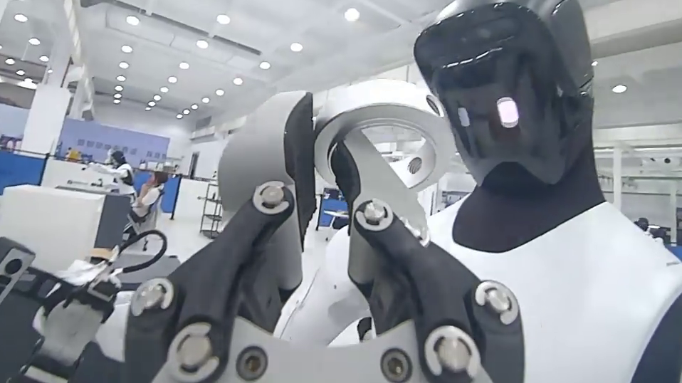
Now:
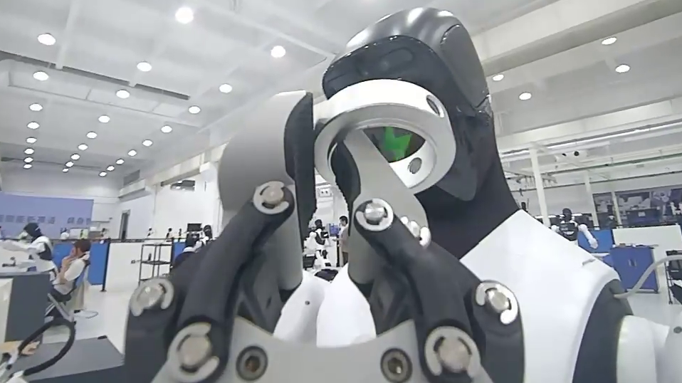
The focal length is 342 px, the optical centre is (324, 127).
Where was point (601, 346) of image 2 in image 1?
[670, 349]
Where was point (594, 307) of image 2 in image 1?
[670, 309]
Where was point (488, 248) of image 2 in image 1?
[567, 234]
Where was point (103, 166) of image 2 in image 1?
[180, 109]
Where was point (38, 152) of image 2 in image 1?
[126, 90]
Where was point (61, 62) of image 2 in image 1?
[150, 9]
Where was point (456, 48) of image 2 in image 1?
[567, 22]
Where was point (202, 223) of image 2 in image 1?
hidden
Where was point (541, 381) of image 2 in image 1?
[601, 369]
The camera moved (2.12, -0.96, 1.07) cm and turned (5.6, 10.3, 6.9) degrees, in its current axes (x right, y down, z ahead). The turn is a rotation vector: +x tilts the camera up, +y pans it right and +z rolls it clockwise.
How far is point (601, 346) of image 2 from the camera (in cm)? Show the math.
In image 1: (670, 349)
Lens distortion: too large to triangulate
Estimated depth ≈ 24.2 cm
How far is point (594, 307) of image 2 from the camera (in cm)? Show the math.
In image 1: (670, 309)
Lens distortion: too large to triangulate
Estimated depth ≈ 25.9 cm
